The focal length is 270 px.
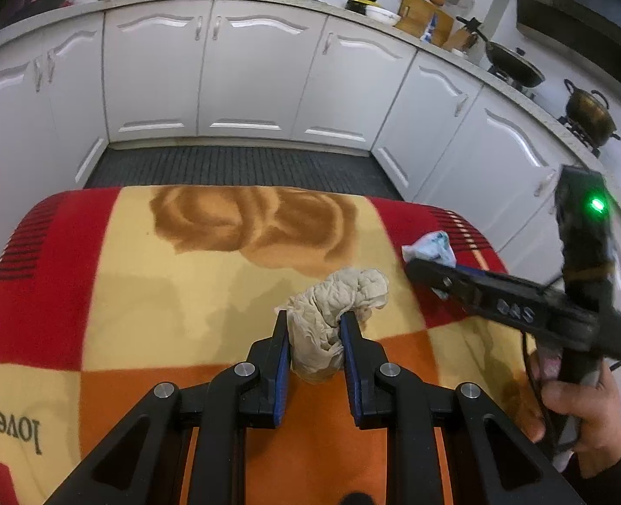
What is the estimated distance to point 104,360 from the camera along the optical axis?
0.392 ft

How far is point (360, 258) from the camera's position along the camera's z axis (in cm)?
22.5

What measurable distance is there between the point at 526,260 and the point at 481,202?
26.4 centimetres

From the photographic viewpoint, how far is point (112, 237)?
6.81 inches

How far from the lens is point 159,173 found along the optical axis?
950 millimetres

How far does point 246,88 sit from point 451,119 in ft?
2.810

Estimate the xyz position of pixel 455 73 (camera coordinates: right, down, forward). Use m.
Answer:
(0.572, -0.716, 0.767)

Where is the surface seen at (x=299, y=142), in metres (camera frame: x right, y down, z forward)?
(-0.057, -0.560, 1.280)

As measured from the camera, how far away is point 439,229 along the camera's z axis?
11.37 inches

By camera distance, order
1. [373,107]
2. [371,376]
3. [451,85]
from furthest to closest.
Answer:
[373,107]
[451,85]
[371,376]

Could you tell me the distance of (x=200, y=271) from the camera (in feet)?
0.588

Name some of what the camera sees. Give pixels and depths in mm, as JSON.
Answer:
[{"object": "beige tissue wad", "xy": [337, 307], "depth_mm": 119}]

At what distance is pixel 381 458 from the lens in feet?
0.413

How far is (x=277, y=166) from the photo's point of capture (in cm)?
117.0

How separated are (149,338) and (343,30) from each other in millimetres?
1220

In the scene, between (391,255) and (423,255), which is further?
(391,255)

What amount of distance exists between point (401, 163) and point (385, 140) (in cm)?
18.7

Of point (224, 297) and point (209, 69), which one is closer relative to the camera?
point (224, 297)
